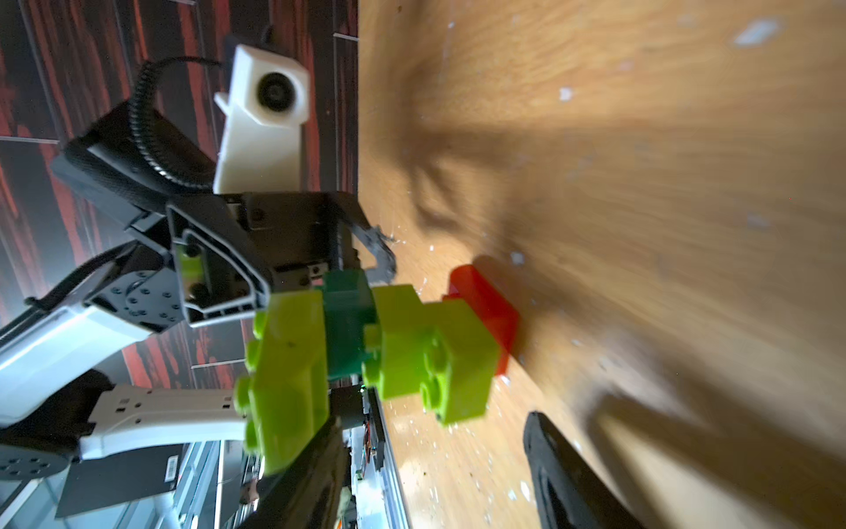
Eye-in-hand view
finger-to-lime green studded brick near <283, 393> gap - 4.6 cm
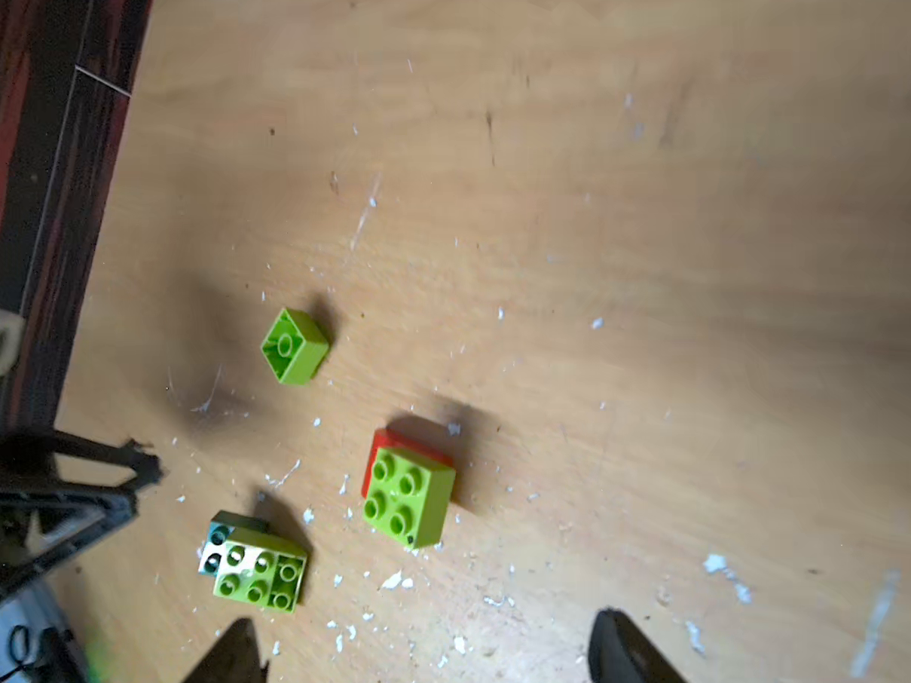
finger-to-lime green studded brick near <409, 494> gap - 11.4 cm
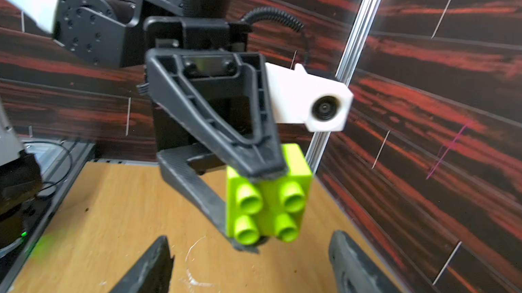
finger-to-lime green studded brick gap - 1.2 cm
